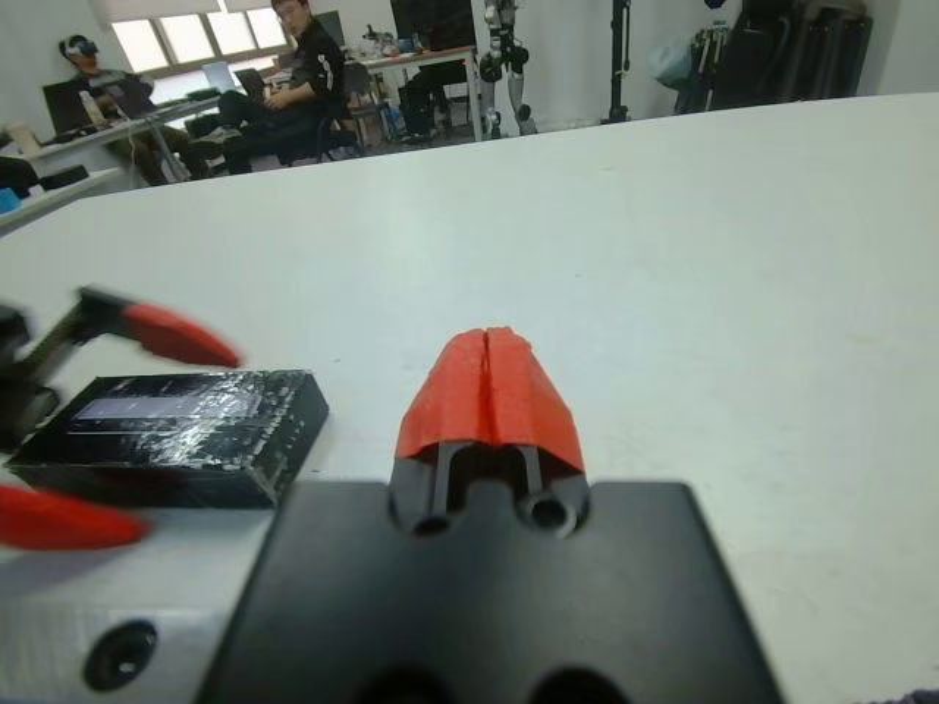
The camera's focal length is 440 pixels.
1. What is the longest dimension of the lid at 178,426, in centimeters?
11.1 centimeters
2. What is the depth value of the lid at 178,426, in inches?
6.5 inches
